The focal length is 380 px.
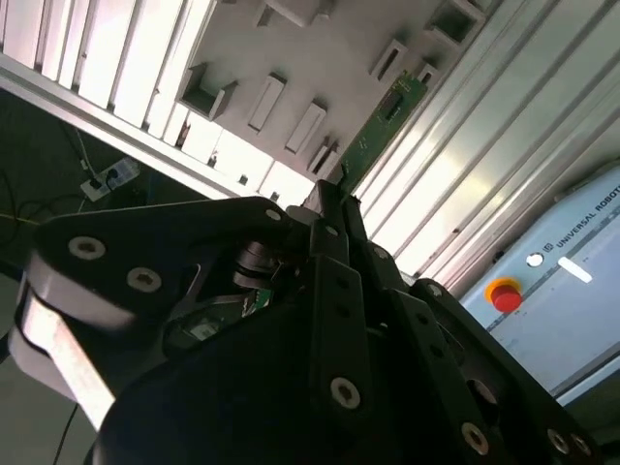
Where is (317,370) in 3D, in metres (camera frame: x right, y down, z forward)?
(0.001, 0.024, 0.065)

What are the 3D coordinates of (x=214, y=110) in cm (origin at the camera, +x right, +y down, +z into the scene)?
(-8.6, -10.9, 35.0)

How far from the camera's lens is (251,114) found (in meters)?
0.38

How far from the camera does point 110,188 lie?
138.2cm

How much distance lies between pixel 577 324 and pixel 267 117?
1.393 ft

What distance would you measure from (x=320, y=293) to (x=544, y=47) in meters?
0.37

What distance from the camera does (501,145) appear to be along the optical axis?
1.265ft

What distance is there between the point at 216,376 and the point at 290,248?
0.06 m

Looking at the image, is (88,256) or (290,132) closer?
(88,256)

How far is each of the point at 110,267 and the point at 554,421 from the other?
99 millimetres

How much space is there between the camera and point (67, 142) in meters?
1.33

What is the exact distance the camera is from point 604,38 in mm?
331

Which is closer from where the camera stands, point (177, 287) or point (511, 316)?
point (177, 287)

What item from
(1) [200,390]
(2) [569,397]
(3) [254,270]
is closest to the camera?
(1) [200,390]

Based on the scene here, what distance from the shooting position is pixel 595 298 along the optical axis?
0.42 metres

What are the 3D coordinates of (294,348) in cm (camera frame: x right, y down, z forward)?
(-0.3, 2.3, 7.5)

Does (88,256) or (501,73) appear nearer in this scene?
(88,256)

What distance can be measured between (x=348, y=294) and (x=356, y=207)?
0.226ft

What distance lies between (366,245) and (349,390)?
69 millimetres

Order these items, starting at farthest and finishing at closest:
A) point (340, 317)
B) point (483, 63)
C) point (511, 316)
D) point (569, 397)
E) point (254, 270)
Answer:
1. point (569, 397)
2. point (511, 316)
3. point (483, 63)
4. point (254, 270)
5. point (340, 317)

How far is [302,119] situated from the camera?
375 millimetres

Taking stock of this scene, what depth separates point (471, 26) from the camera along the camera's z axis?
0.30 metres

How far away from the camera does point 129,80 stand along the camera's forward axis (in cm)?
38.9
